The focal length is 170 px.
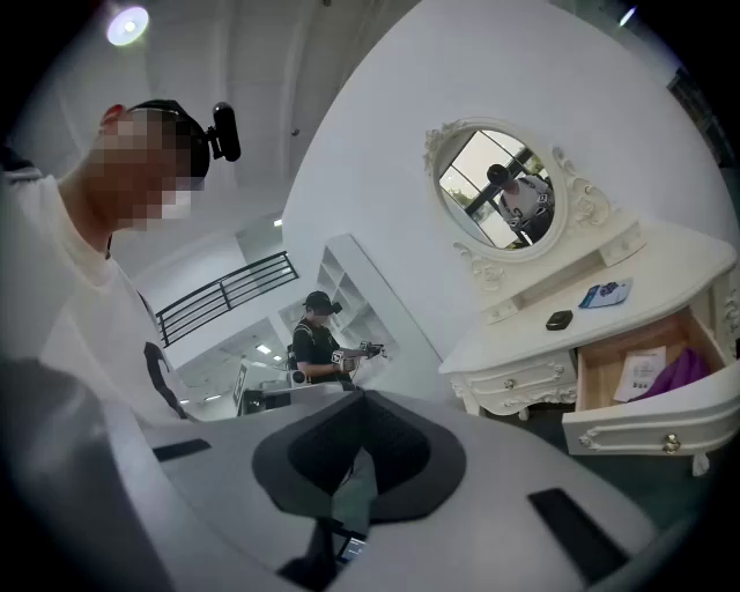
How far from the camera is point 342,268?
4.534 feet

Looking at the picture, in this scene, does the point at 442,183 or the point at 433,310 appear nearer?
the point at 442,183

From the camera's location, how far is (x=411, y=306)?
1.34 metres

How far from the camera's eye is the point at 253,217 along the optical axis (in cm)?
359.7

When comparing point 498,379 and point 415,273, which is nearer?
point 498,379

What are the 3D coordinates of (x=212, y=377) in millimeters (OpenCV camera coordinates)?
(-3602, 1750, 3075)

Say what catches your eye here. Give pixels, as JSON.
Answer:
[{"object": "drawer", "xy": [648, 422]}]

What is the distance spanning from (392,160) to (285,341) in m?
2.99

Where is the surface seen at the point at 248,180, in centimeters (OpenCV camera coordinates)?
(-261.4, -265.0, 293.4)

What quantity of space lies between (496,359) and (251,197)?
487.7 centimetres

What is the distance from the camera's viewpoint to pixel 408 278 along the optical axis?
48.15 inches

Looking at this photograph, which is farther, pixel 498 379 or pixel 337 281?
pixel 337 281

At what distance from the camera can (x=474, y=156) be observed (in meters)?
0.56

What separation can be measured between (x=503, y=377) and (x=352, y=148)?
1.58 m

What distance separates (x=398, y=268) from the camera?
1267 millimetres

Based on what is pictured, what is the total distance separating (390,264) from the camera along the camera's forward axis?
131.4 cm

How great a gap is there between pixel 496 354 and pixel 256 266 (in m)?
4.05

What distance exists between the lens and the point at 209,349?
2403 mm
